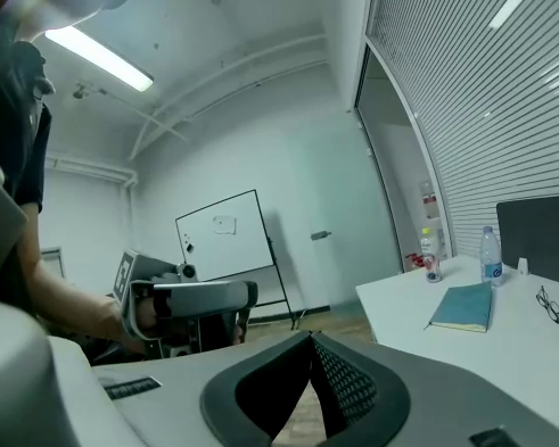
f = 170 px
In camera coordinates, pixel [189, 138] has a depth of 8.5 ft.
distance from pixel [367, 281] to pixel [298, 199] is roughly 4.2 ft
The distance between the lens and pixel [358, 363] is 0.2 ft.
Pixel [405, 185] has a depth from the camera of 5.8 ft.
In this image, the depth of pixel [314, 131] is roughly 6.2 ft.
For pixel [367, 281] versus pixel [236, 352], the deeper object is pixel [367, 281].
